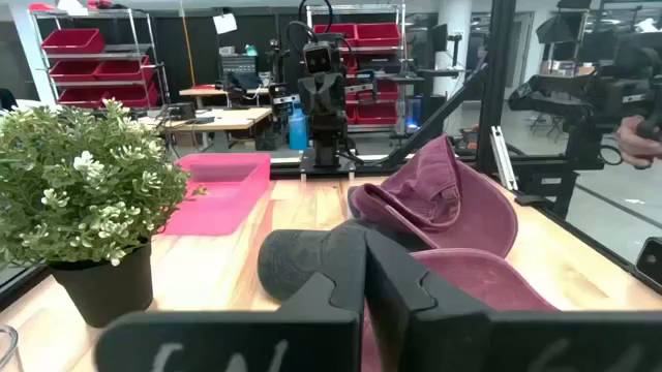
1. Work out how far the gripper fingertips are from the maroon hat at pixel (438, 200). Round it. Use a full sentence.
Distance from the claw tips to the maroon hat at pixel (438, 200) is estimated at 37 cm.
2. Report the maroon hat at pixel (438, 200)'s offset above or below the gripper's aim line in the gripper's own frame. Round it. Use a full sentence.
The gripper's vertical error to the maroon hat at pixel (438, 200), expressed in its own frame, is 12 cm down.
